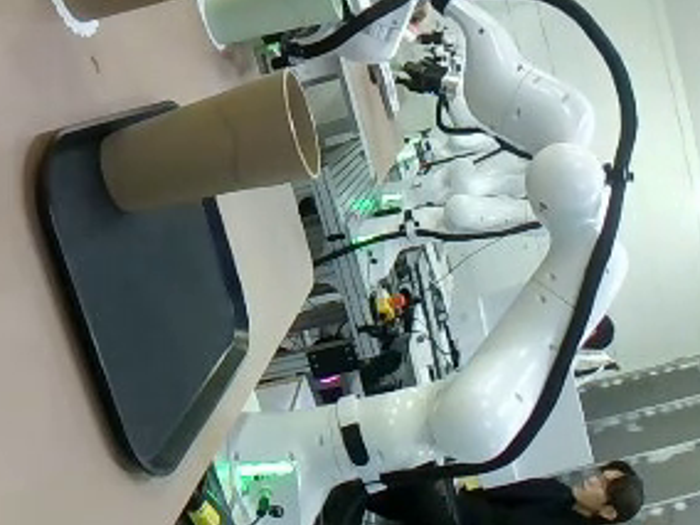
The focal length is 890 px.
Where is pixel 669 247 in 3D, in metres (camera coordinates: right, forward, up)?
(2.139, 5.740, 0.099)

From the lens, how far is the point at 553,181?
4.065 feet

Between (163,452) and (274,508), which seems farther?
(274,508)

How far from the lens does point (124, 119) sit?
703 mm

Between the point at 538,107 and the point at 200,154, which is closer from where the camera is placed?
the point at 200,154

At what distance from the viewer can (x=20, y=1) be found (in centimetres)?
59.7

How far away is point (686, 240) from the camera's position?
5710mm

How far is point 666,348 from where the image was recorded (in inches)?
232.26

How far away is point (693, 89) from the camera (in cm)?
532.1

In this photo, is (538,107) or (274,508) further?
(538,107)

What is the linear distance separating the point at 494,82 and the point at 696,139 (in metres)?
4.690

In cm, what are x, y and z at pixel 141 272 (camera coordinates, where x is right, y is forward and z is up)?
(-16.6, 70.1, -0.8)

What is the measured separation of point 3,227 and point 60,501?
0.561 ft

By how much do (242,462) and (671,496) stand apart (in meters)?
4.222

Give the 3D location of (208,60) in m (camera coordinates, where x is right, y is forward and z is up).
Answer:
(-0.166, 1.028, 0.239)

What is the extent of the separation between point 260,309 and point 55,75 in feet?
1.431

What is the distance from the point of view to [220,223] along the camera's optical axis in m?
0.894

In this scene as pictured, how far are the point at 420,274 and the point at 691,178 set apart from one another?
10.712ft

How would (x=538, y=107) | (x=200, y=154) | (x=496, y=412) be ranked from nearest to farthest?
(x=200, y=154)
(x=496, y=412)
(x=538, y=107)

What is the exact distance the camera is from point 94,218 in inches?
25.23

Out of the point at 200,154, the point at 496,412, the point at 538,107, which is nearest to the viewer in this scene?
the point at 200,154

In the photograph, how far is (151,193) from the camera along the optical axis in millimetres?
670

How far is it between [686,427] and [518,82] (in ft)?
15.425
